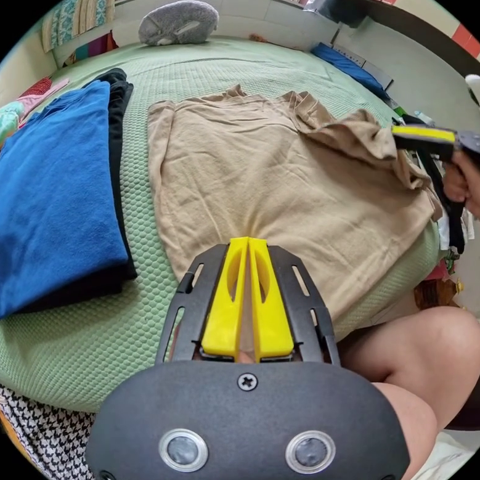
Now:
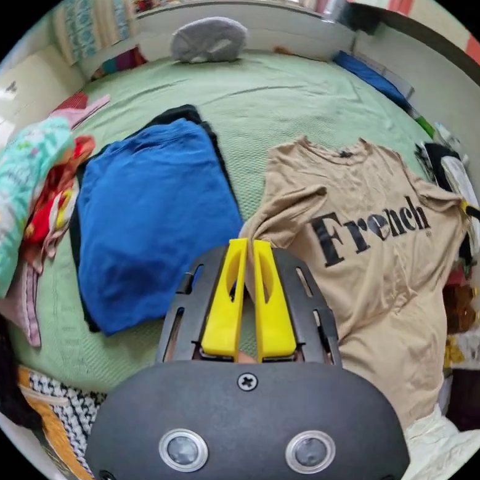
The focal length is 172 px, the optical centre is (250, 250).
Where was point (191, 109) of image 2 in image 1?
[118, 72]
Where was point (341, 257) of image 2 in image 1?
moved
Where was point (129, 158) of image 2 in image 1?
[36, 126]
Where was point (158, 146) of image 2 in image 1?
[62, 109]
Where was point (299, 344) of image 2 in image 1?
on the gripper
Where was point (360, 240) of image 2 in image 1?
moved
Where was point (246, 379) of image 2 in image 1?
on the gripper
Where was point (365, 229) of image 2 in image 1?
moved
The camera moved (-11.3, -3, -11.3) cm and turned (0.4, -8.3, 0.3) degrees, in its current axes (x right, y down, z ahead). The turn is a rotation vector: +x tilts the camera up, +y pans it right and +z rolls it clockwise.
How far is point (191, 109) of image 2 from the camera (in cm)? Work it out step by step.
Same point in image 1: (118, 72)
Lens distortion: too large to triangulate
Estimated depth ≈ 31.0 cm
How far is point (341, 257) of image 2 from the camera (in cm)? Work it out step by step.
Same point in image 1: it moved, so can't triangulate
Estimated depth ≈ 29.5 cm
